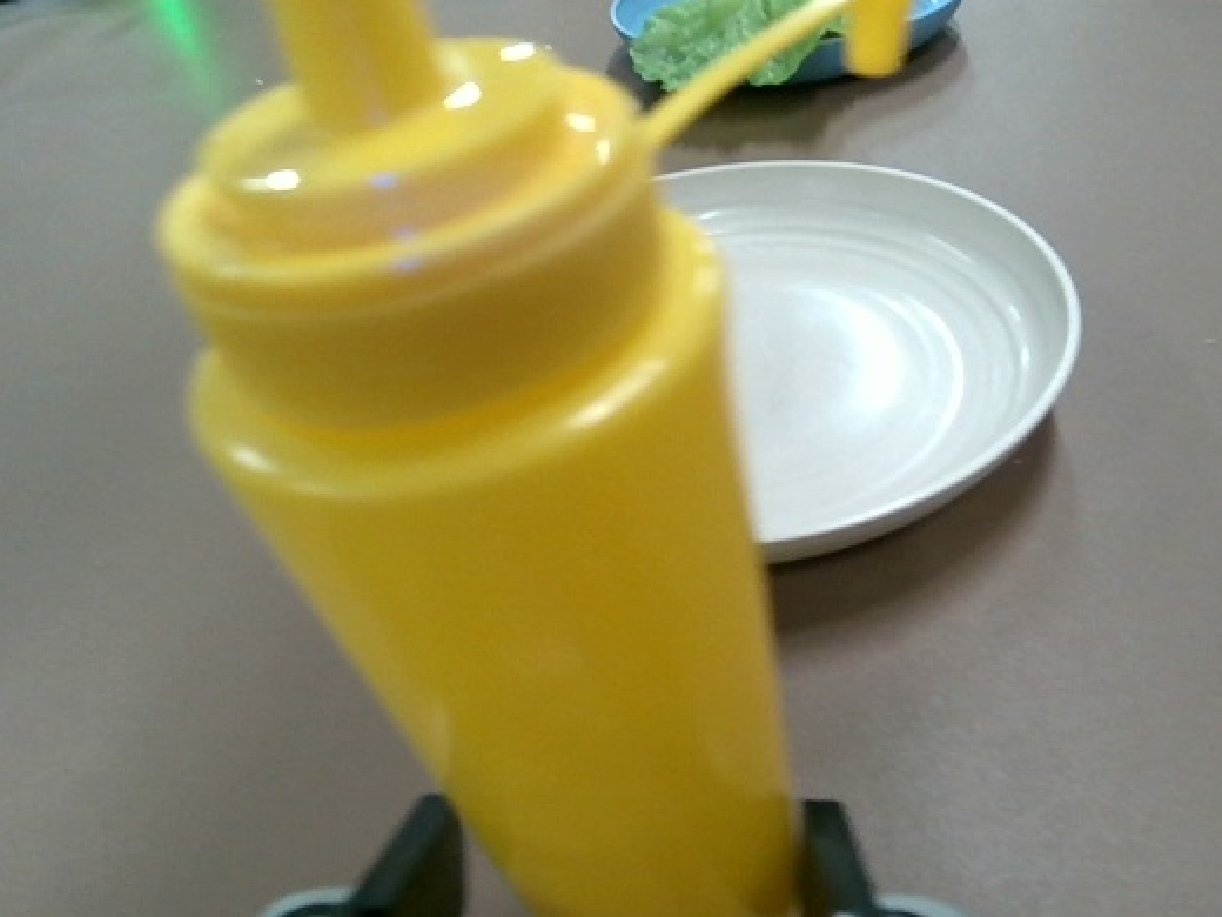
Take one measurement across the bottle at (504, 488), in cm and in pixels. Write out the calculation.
True size: about 4.1 cm
Endpoints: (256, 523), (734, 456)
Apparent size = sqrt((734 - 256)^2 + (523 - 456)^2) = 483 px
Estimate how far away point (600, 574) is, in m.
0.071
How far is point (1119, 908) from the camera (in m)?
0.164
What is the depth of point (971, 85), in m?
0.434
